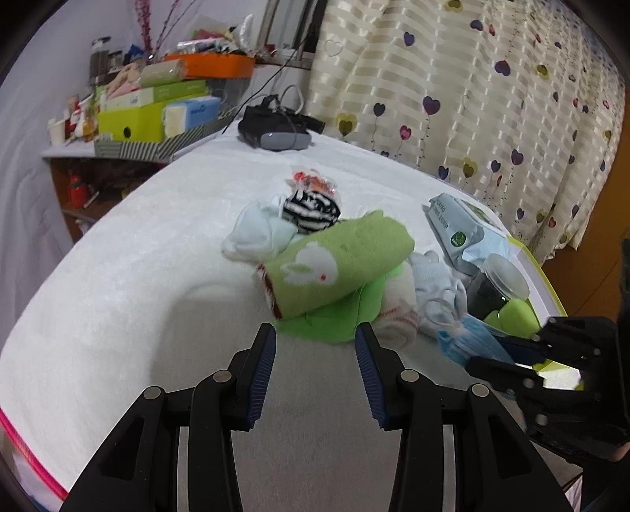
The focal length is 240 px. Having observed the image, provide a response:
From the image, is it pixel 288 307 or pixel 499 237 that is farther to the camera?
pixel 499 237

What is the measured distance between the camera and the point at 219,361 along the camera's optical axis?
14.2 cm

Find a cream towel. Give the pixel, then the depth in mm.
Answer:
(397, 311), 156 mm

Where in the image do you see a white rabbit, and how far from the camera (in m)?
(334, 264), 0.160 m

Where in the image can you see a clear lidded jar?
(499, 284)

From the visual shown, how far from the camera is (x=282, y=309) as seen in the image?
0.494 ft

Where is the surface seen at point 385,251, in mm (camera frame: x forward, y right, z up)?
(164, 50, 11)

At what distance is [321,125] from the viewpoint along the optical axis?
436 millimetres

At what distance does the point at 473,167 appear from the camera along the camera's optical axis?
68.8 centimetres

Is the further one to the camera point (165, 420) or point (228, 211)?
point (228, 211)

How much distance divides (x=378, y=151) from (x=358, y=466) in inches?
31.07

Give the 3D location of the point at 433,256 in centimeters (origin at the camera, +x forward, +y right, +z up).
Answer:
(22.5, 12.0, 1.1)

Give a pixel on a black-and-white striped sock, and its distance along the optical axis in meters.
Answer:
(311,209), 0.205 meters

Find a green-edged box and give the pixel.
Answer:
(551, 299)

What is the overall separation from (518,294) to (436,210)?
0.20 m

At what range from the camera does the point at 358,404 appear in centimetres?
14.3

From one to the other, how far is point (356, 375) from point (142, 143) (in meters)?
0.48

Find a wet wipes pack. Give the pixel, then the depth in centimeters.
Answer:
(460, 229), 28.8 centimeters

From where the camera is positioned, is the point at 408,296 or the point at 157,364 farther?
the point at 408,296

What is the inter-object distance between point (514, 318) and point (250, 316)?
0.748 ft

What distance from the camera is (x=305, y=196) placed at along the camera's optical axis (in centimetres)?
21.1

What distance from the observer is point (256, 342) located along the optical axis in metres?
0.10

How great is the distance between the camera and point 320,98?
0.55 m
